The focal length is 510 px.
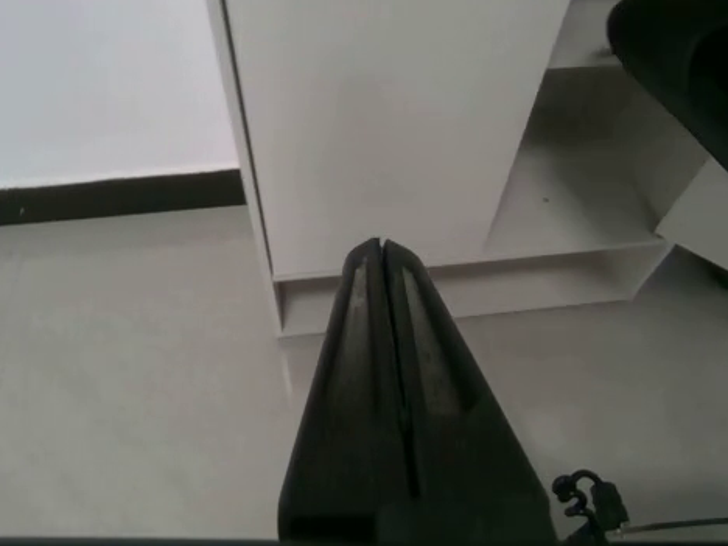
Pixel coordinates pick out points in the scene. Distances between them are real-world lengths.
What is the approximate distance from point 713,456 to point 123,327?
0.622 m

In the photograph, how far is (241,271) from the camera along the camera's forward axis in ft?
1.983

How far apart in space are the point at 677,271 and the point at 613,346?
15.0 cm

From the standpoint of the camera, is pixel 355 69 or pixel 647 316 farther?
pixel 647 316

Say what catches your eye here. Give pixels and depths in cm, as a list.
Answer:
- floor (78, 381): 51.5 cm

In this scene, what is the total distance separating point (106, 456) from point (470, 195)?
1.366 feet

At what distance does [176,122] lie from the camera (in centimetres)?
56.7

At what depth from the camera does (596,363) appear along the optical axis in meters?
0.562

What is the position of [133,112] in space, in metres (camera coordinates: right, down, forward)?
(-0.255, -0.176, 0.549)

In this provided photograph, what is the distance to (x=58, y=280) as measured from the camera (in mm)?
582

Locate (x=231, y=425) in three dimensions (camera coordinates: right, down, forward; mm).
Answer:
(-133, 152, 499)

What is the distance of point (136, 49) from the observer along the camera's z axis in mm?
502

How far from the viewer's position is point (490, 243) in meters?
0.498

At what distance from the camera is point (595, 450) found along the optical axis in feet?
1.661

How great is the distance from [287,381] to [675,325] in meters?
0.445

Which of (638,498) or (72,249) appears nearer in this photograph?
(638,498)

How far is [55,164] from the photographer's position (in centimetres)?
57.7

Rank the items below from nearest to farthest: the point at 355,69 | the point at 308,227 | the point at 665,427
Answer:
the point at 355,69, the point at 308,227, the point at 665,427
